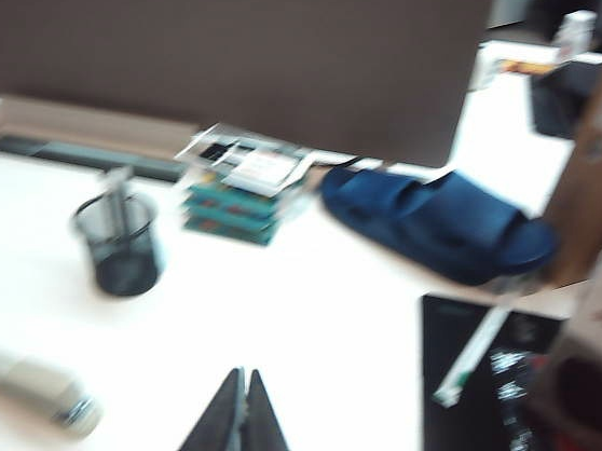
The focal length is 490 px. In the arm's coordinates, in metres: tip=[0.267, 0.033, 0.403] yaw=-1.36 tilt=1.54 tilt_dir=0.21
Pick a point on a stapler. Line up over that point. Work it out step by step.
Stapler: pixel (26, 386)
Where the gripper would land: below the picture
Error right in the picture ≈ -0.217 m
Error up in the picture ≈ 0.206 m
Picture right, in the arm's axes = (cos(yaw), sin(yaw)) = (cos(-1.36), sin(-1.36)) = (0.209, -0.978)
Picture up, in the arm's axes = (-sin(yaw), cos(yaw)) = (0.978, 0.209)
Move = error right × picture right + error up × picture up = -0.217 × (0.209, -0.978) + 0.206 × (0.978, 0.209) = (0.156, 0.255) m
New position = tip + move = (0.267, 0.033) + (0.156, 0.255) = (0.423, 0.288) m
Distance to move = √(0.156² + 0.255²) = 0.299 m
Lined up already (within 0.02 m)? 0.299 ≥ 0.02, so no
